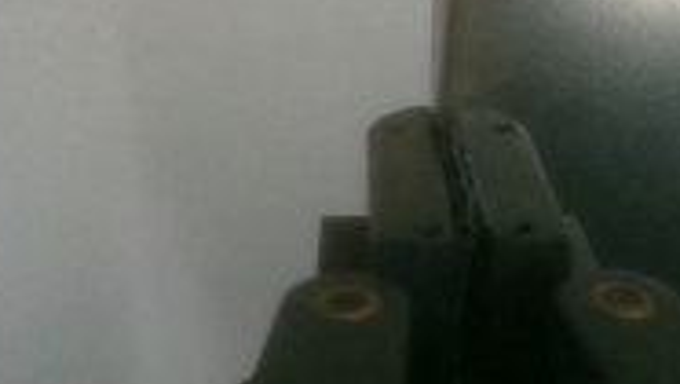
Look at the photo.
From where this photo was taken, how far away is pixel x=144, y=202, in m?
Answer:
0.168 meters.
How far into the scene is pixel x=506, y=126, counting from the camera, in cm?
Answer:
9.1 centimeters.
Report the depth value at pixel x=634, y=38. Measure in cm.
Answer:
9.1 centimeters.
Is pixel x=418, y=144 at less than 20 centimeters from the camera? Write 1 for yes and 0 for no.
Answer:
1
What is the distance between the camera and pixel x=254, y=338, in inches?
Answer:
6.6 inches.
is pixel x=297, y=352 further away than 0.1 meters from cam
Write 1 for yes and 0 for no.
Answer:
0
